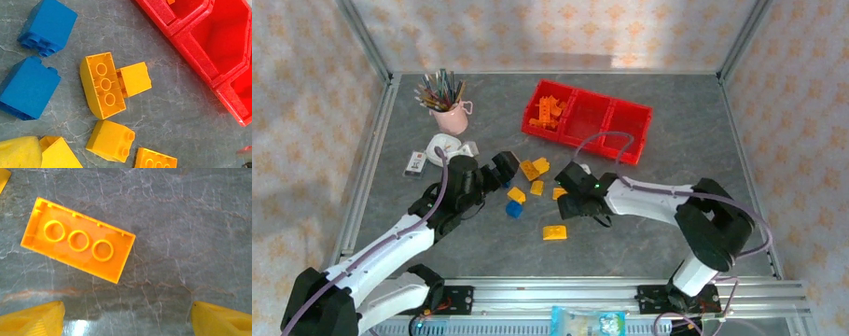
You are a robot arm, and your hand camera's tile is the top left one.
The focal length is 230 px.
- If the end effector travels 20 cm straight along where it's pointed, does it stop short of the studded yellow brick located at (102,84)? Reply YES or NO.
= NO
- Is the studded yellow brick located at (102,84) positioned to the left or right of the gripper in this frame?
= left
